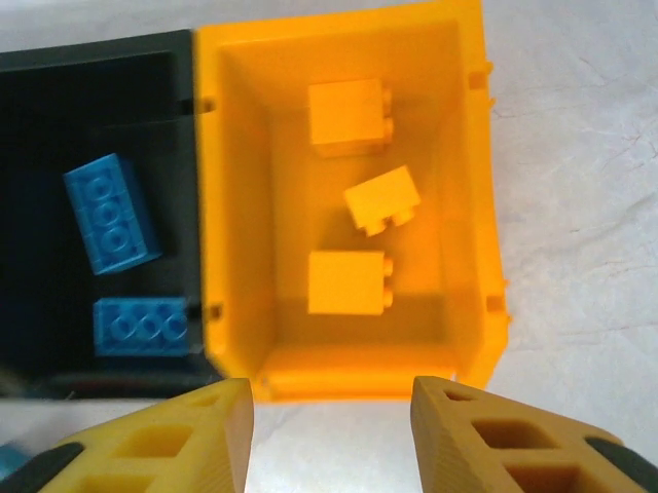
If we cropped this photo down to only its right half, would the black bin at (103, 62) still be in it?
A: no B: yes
A
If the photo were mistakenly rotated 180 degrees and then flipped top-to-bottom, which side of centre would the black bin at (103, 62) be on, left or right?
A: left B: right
B
